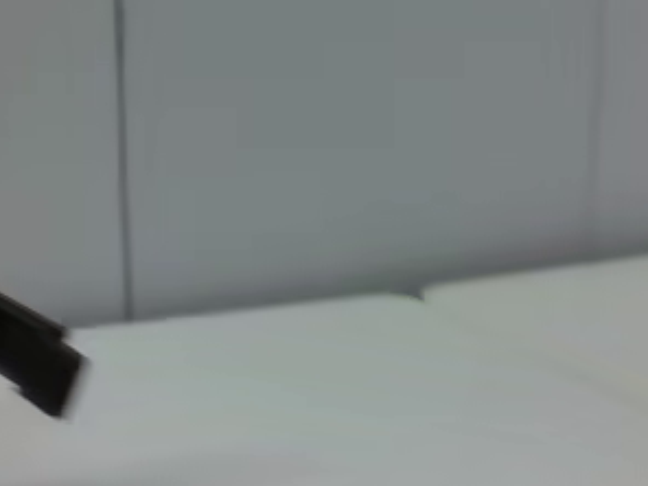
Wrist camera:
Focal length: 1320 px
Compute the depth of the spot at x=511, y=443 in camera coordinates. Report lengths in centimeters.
69.0 centimeters
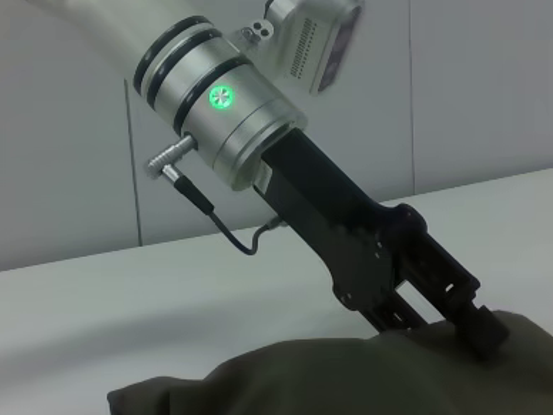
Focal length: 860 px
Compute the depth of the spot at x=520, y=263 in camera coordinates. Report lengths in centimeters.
74.3 centimeters
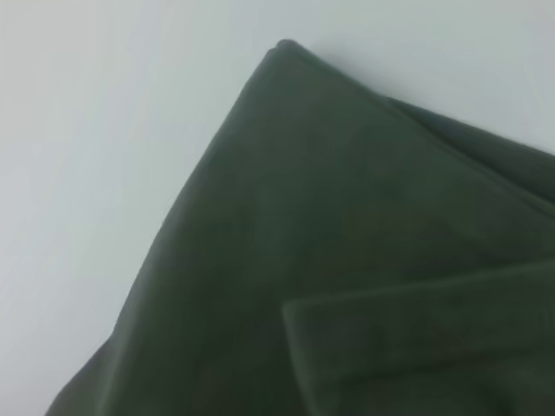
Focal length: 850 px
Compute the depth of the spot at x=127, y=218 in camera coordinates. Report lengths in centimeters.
33.5 centimeters
